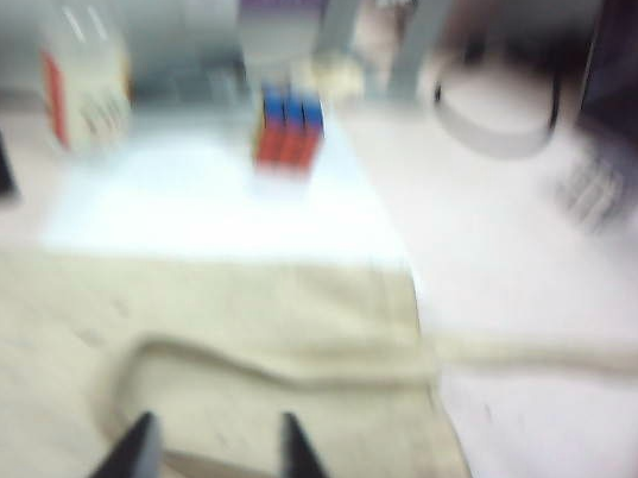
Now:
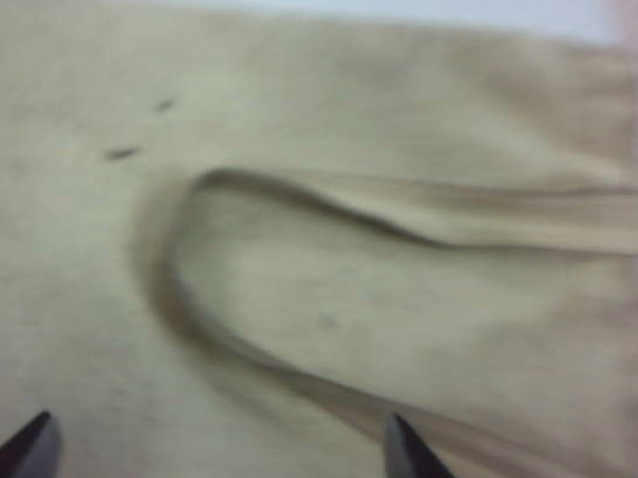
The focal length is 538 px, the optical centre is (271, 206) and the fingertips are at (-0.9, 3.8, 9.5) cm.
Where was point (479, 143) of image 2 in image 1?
[320, 321]
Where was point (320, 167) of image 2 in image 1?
[217, 338]
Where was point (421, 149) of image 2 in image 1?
[282, 325]
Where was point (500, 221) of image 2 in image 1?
[336, 365]
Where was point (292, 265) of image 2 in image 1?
[198, 402]
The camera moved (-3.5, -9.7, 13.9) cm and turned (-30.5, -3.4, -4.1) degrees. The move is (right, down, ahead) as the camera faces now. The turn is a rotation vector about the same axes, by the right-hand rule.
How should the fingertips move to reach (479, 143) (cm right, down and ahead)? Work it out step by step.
In image 1: (320, 321)
Lens distortion: small
Without the rotation = (320, 321) rotated by (30.5, 3.4, 4.1) degrees = (357, 31)
Disparity in x = 357 − 479 = -122 px
Pixels from centre = 357 − 271 = 86 px
Depth = (focal length × move right − pixels from centre × move ahead) ÷ disparity = (538 × (-3.5) − 86 × 13.9) ÷ (-122) = (-1883 − 1195.4) ÷ (-122) = -3078.4 ÷ (-122) = 25.2 cm
Right of the camera = (x − centre x) × depth ÷ focal length = (479 − 271) × 25.2 ÷ 538 = 9.7 cm
Down from the camera = (y − centre y) × depth ÷ focal length = (143 − 206) × 25.2 ÷ 538 = -3.0 cm
From the fingertips = (right, down, depth) − fingertips = (9.7, -3.0, 25.2) − (-0.9, 3.8, 9.5) = (10.6, -6.8, 15.7) cm
If I closed now, would that point be between the fingertips? no
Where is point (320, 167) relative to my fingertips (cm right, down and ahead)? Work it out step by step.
In image 1: (217, 338)
Lens distortion: small
Without the rotation = (217, 338) rotated by (30.5, 3.4, 4.1) degrees = (250, 42)
Disparity in y = 42 − 167 = -125 px
Pixels from centre = 42 − 206 = -164 px
Depth = (focal length × move down − pixels from centre × move ahead) ÷ disparity = (538 × (-9.7) − (-164) × 13.9) ÷ (-125) = (-5218.6 − (-2279.6)) ÷ (-125) = -2939 ÷ (-125) = 23.5 cm
Right of the camera = (x − centre x) × depth ÷ focal length = (320 − 271) × 23.5 ÷ 538 = 2.1 cm
Down from the camera = (y − centre y) × depth ÷ focal length = (167 − 206) × 23.5 ÷ 538 = -1.7 cm
From the fingertips = (right, down, depth) − fingertips = (2.1, -1.7, 23.5) − (-0.9, 3.8, 9.5) = (3.0, -5.5, 14.0) cm
If I closed now, would that point be between the fingertips? no
